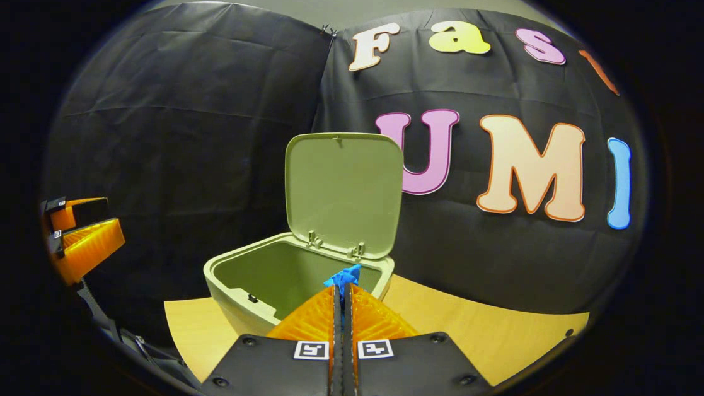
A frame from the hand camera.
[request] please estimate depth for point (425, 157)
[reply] approximately 59.7 cm
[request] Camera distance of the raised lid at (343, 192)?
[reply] approximately 29.8 cm
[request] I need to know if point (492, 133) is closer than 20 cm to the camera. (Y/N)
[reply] N
